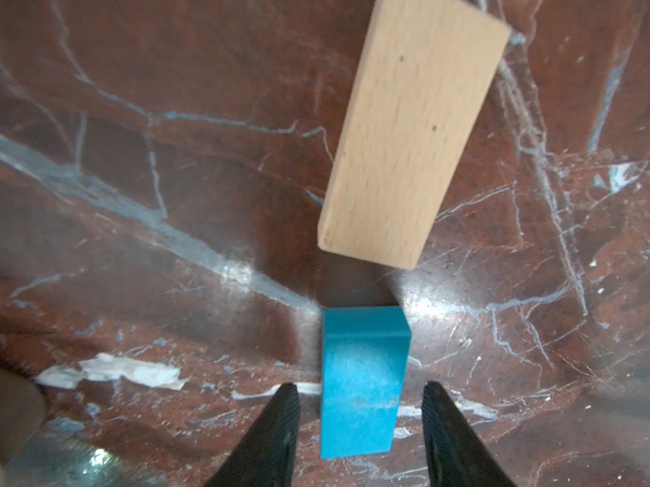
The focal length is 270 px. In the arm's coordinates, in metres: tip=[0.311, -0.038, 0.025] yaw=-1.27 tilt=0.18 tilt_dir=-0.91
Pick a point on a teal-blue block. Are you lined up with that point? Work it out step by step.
Teal-blue block: pixel (363, 379)
Where the gripper would land: (360, 392)
Gap right in the image: about 0.002 m
Gap up in the image: about 0.006 m
Image right, in the arm's axes = (cos(yaw), sin(yaw)) = (cos(-1.27), sin(-1.27)) = (0.296, -0.955)
Image up, in the arm's axes = (-sin(yaw), cos(yaw)) = (0.955, 0.296)
Move = gap right * image right + gap up * image up = 0.002 * (0.296, -0.955) + 0.006 * (0.955, 0.296) = (0.006, 0.000) m
Target = tip + move = (0.311, -0.038) + (0.006, 0.000) = (0.317, -0.038) m
Length of the move = sqrt(0.006^2 + 0.000^2) = 0.006 m
Lined up (within 0.02 m)? 0.006 < 0.02, so yes
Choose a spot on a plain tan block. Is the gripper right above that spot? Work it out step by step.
Plain tan block: pixel (411, 130)
Where the gripper would land: (360, 392)
Gap right in the image: about 0.013 m
Gap up in the image: about 0.081 m
Image right, in the arm's axes = (cos(yaw), sin(yaw)) = (cos(-1.27), sin(-1.27)) = (0.296, -0.955)
Image up, in the arm's axes = (-sin(yaw), cos(yaw)) = (0.955, 0.296)
Move = gap right * image right + gap up * image up = 0.013 * (0.296, -0.955) + 0.081 * (0.955, 0.296) = (0.081, 0.012) m
Target = tip + move = (0.311, -0.038) + (0.081, 0.012) = (0.392, -0.026) m
Length of the move = sqrt(0.081^2 + 0.012^2) = 0.082 m
Lined up (within 0.02 m)? 0.082 >= 0.02, so no
